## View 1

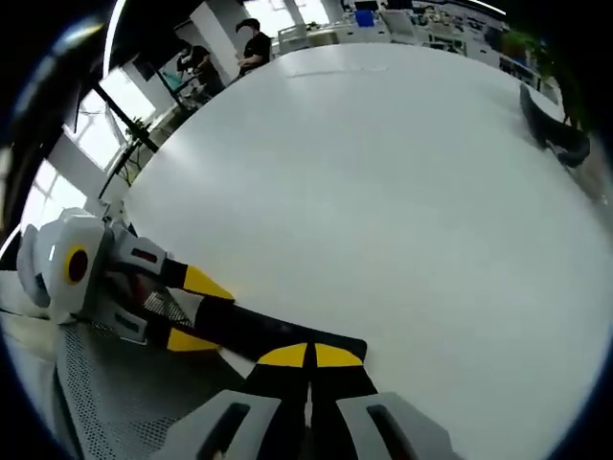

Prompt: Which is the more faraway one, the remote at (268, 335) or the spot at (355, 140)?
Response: The spot at (355, 140)

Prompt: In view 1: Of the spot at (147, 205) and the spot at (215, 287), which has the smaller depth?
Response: The spot at (215, 287)

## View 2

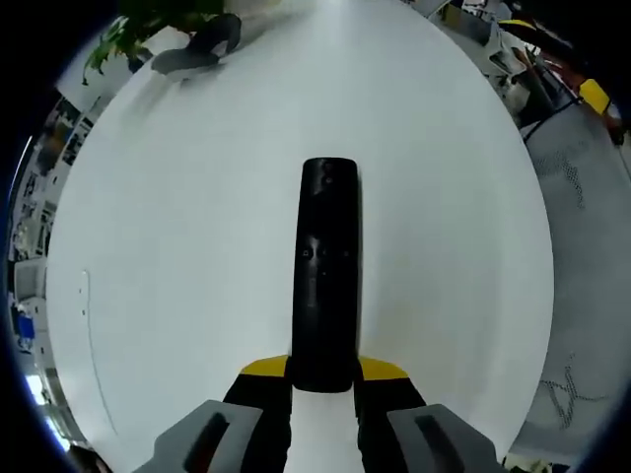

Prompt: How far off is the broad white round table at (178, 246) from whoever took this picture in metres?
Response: About 0.146 m

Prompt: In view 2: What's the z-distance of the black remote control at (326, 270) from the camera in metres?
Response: About 0.116 m

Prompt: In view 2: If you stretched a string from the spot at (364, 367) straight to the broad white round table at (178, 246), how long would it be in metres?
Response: About 0.166 m

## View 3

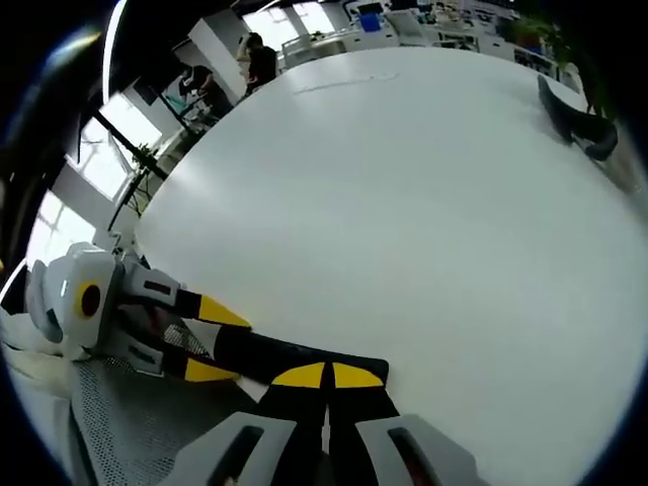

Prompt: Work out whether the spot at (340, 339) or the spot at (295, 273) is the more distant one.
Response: The spot at (295, 273)

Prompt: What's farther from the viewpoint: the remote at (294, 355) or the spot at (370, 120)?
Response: The spot at (370, 120)

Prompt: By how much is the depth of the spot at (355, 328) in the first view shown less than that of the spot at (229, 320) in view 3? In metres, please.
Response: 0.032 m

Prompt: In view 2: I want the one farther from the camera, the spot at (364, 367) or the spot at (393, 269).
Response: The spot at (393, 269)

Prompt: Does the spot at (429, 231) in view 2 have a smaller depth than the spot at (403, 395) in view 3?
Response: Nope

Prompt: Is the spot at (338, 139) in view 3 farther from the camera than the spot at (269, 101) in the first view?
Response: Nope

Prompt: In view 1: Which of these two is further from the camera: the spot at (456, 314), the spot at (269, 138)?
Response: The spot at (269, 138)

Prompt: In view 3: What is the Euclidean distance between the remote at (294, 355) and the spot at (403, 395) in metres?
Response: About 0.085 m

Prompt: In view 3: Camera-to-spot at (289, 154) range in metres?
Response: About 0.294 m

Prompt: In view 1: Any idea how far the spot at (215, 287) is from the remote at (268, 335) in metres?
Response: About 0.067 m

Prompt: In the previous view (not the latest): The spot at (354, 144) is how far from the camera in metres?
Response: About 0.155 m

